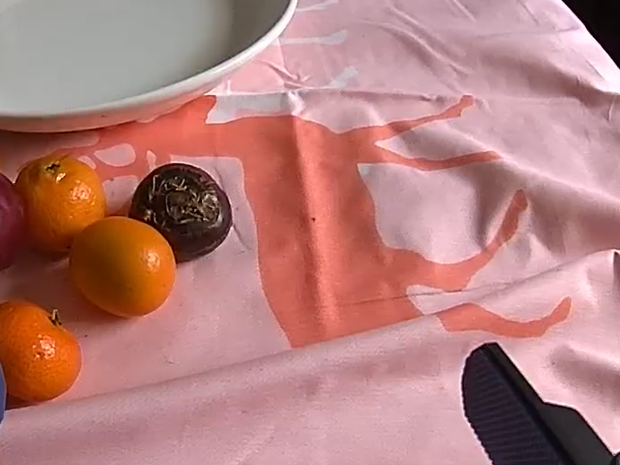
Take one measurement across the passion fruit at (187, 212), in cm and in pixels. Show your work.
True size ~ 4.1 cm
Endpoints: (147, 174), (220, 243)
Size in pixels = sqrt((220 - 147)**2 + (243 - 174)**2) = 100 px
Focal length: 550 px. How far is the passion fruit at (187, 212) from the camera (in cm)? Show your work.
Depth = focal length * true size / size in pixels = 550 * 4.1 / 100 = 22.6 cm
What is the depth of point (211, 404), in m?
0.169
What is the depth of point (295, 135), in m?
0.271
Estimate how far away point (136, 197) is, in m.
0.223
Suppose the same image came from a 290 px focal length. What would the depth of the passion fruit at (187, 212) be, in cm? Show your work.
Depth = focal length * true size / size in pixels = 290 * 4.1 / 100 = 11.9 cm
